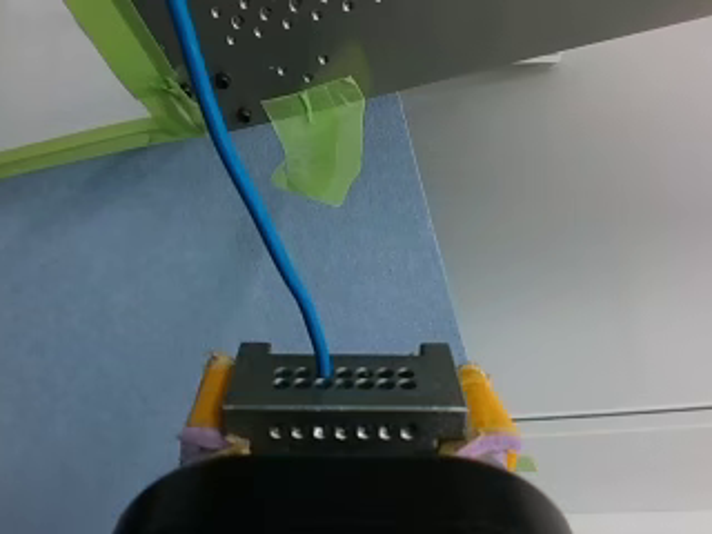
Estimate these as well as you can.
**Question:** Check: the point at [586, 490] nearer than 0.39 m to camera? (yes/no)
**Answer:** No.

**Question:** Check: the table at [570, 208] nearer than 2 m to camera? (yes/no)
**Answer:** Yes.

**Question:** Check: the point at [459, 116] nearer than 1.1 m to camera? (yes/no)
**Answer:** Yes.

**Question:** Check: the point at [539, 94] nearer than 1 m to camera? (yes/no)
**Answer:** Yes.

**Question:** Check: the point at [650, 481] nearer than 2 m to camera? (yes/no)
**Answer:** Yes.

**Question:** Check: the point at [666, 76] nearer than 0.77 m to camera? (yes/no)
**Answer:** Yes.

